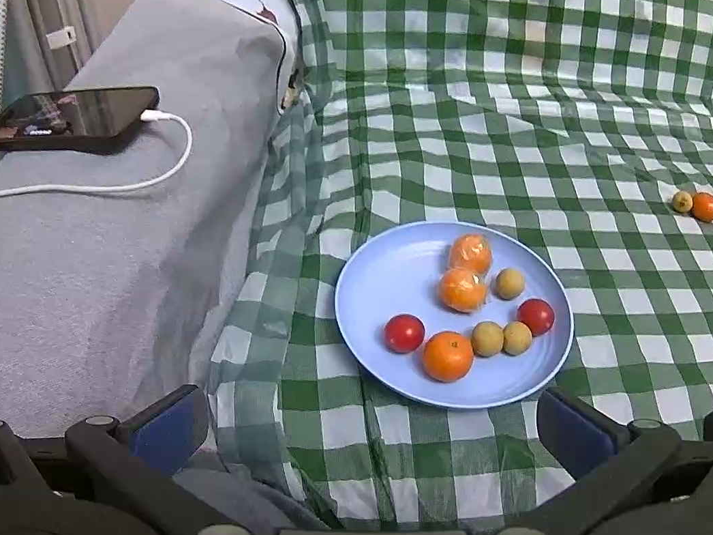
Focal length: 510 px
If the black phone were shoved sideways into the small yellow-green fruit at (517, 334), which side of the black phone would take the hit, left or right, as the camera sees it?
right
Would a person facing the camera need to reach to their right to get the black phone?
yes
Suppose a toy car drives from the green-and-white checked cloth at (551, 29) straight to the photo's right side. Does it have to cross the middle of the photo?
no
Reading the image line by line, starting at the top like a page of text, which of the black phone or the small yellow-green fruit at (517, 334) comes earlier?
the black phone
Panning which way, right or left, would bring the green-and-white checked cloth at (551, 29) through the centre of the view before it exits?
right
